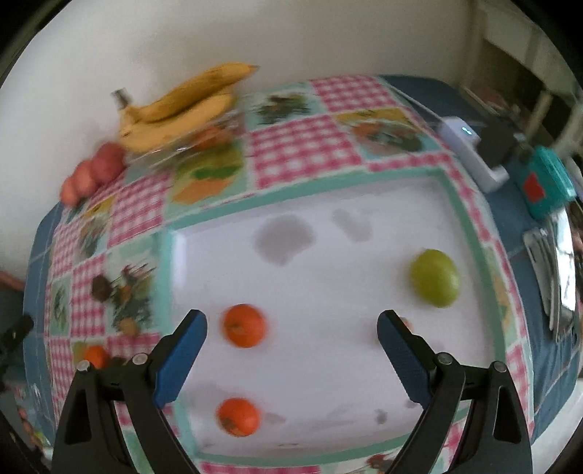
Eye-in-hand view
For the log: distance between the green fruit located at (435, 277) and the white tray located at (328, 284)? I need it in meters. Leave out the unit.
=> 0.091
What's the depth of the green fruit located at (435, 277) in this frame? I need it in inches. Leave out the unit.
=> 5.7
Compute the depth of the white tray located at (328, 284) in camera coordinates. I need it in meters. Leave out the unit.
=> 0.189
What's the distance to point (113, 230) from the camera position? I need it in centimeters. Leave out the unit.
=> 26.2
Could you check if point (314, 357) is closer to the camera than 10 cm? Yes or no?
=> No.
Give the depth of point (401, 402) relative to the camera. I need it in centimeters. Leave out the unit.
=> 14.2
